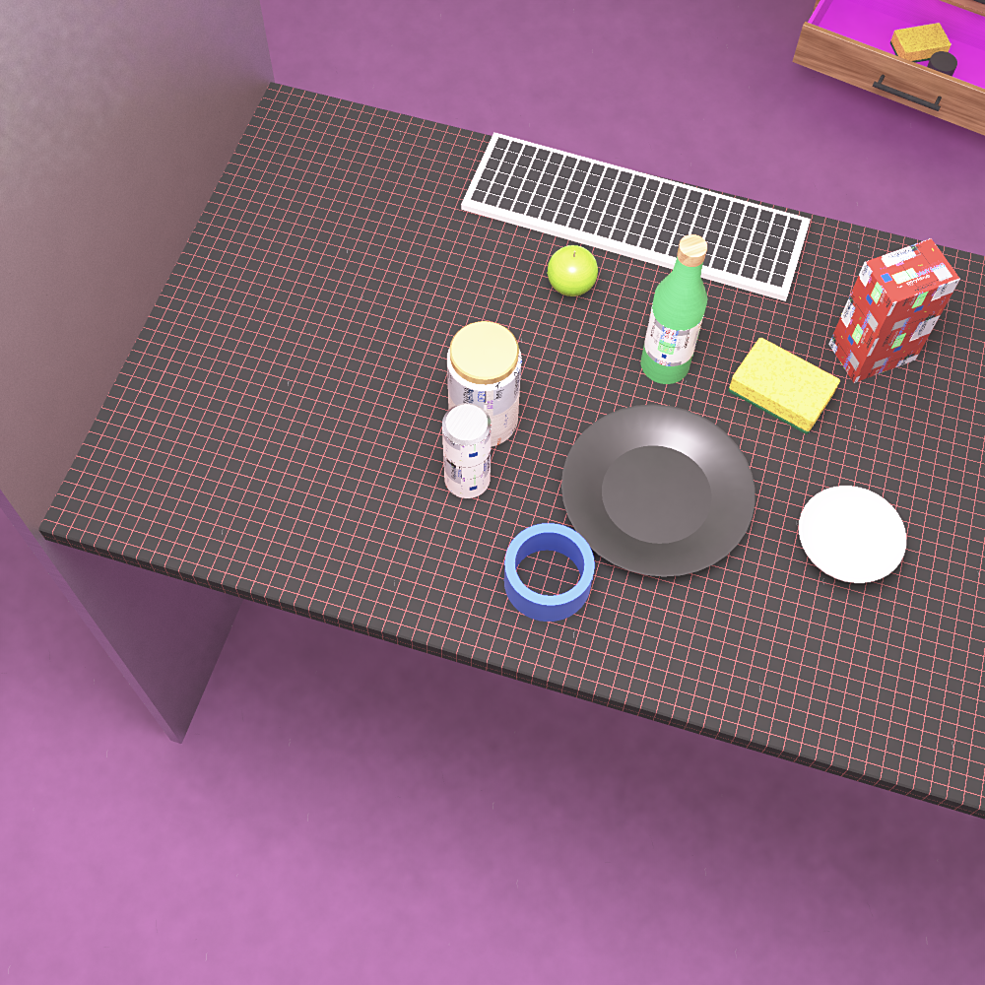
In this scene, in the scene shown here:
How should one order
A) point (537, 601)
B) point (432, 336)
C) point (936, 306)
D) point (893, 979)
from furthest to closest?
1. point (893, 979)
2. point (432, 336)
3. point (936, 306)
4. point (537, 601)

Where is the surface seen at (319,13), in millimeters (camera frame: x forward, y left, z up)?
(3009, 401, 1111)

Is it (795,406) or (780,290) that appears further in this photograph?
(780,290)

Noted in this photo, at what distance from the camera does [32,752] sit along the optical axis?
221.0cm

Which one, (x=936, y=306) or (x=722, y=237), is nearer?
(x=936, y=306)

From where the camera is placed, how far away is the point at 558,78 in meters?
2.926

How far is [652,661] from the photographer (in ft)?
4.652

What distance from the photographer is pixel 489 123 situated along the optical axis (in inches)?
112.70

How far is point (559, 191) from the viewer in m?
1.693

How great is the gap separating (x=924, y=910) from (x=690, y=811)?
402 millimetres

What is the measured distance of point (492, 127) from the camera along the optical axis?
2.858 meters

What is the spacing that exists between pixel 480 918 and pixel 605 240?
1.111 m

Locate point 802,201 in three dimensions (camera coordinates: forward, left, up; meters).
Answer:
(2.774, -0.662, 0.622)

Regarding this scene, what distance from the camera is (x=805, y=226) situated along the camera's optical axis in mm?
1676

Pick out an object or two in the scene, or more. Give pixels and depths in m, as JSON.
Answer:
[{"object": "bottle", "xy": [676, 315], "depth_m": 1.455}, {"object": "sponge", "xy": [783, 385], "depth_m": 1.542}]

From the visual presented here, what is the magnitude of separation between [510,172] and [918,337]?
1.842 ft

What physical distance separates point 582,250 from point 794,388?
30.9 cm

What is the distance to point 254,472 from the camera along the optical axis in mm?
1518
